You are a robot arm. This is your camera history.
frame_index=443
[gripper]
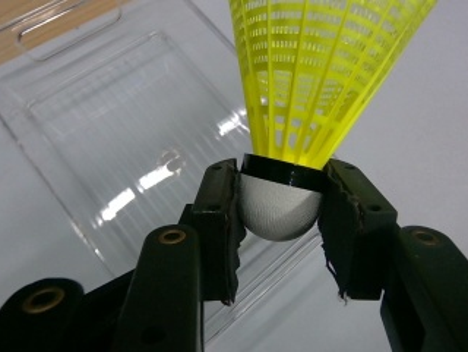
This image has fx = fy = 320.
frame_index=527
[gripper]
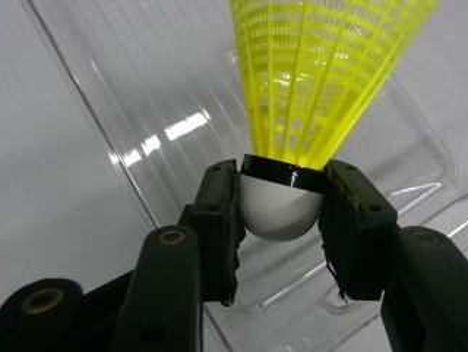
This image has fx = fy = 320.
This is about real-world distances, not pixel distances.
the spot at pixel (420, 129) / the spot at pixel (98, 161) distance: 18.7 centimetres
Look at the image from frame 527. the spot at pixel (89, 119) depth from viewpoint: 18.0 centimetres
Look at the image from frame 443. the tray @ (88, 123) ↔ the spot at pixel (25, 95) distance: 6.5 centimetres
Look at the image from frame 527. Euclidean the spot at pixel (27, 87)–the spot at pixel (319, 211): 17.7 centimetres
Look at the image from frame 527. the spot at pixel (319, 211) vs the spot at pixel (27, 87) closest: The spot at pixel (319, 211)
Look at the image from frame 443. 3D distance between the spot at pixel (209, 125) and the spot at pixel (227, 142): 2.4 centimetres
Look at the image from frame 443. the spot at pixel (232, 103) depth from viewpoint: 30.8 centimetres
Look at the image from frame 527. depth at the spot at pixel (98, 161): 17.5 centimetres
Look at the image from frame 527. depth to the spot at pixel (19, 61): 18.5 centimetres
